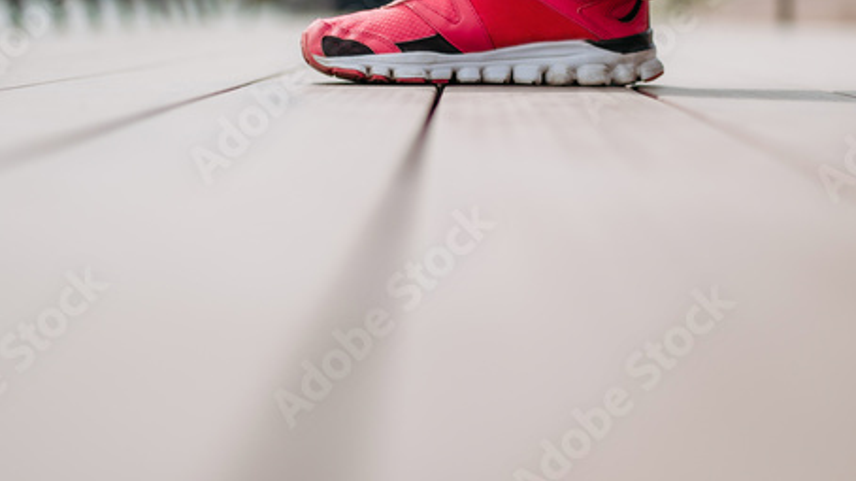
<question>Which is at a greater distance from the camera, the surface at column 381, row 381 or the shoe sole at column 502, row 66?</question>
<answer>It's the shoe sole at column 502, row 66.</answer>
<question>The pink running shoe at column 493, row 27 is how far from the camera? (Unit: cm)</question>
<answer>That's 97.4 centimetres.</answer>
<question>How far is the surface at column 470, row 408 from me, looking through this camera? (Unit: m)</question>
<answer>Looks like 0.380 metres.</answer>
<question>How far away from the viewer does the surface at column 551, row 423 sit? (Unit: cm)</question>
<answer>Somewhere near 37.9 centimetres.</answer>
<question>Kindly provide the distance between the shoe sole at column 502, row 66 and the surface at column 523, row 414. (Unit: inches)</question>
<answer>~23.9 inches</answer>
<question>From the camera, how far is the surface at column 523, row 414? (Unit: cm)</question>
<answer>The camera is 37.9 centimetres from the surface at column 523, row 414.</answer>
